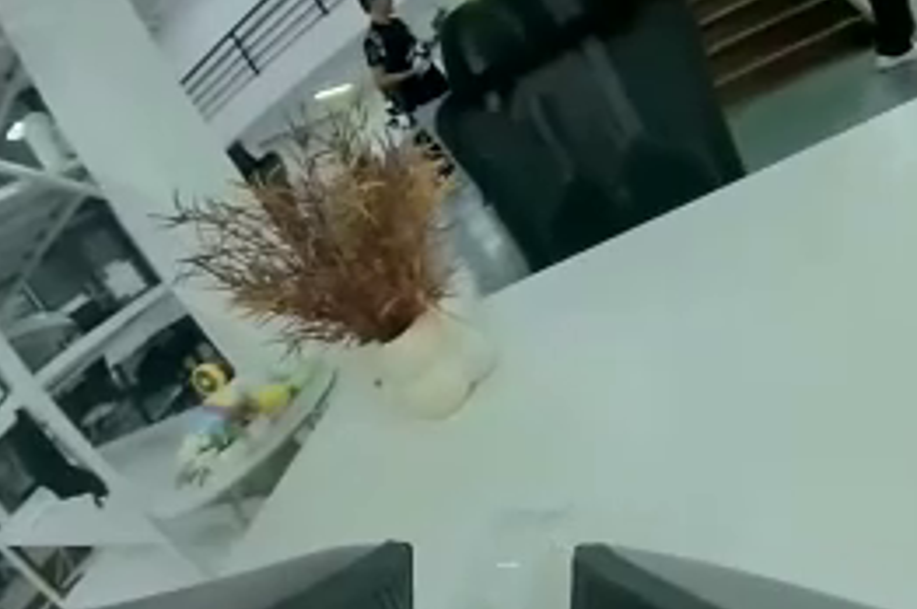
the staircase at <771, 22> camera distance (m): 2.39
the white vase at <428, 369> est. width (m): 0.09
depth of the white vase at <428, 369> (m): 0.41
